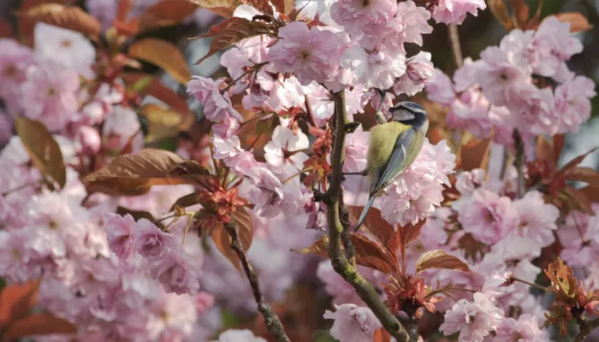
- how long is the young leaf at column 147, row 171
(Unit: m) Answer in JSON.
- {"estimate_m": 0.10}
- How far back from the lens is the young leaf at column 147, row 171? (Unit: m) Answer in JSON.
- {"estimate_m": 1.01}
- How broad is the young leaf at column 147, row 171? (Unit: m) Answer in JSON.
- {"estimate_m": 0.03}
- Give an estimate of the overall length of the blue tit. (Unit: m) Answer in JSON.
- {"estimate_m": 0.10}
- In three-dimensional space, how far apart are the young leaf at column 147, row 171 and the blue tit at column 394, row 147? (Unit: m) Answer in JSON.
- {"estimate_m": 0.24}
